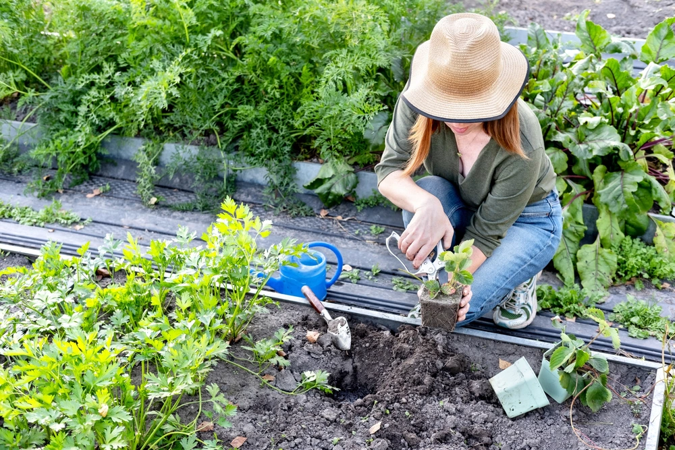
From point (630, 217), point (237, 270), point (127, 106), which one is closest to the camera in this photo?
point (237, 270)

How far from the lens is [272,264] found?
2.44 meters

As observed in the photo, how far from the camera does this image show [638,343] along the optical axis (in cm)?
287

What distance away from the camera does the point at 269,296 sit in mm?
2842

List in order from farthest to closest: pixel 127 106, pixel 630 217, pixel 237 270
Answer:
1. pixel 127 106
2. pixel 630 217
3. pixel 237 270

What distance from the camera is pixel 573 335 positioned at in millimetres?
2385

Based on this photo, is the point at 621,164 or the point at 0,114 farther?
the point at 0,114

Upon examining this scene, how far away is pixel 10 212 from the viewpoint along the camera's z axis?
3.86m

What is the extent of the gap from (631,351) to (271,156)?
94.6 inches

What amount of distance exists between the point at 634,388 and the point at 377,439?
1060 millimetres

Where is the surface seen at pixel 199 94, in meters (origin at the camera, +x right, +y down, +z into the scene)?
(-0.92, -0.88, 4.05)

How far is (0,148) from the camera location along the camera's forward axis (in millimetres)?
4371

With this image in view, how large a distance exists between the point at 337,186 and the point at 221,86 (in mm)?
1017

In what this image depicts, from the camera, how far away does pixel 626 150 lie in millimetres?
3229

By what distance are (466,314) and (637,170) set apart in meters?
1.43

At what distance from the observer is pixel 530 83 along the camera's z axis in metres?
3.64

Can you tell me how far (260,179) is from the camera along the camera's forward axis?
413 centimetres

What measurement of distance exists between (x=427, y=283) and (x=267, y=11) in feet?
7.27

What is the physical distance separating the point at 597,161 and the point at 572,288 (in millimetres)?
812

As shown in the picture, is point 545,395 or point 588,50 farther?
point 588,50

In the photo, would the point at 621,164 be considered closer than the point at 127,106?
Yes

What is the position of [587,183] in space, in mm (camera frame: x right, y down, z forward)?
(1486, -245, 3598)

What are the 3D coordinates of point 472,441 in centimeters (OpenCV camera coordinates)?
(50, 80, 224)
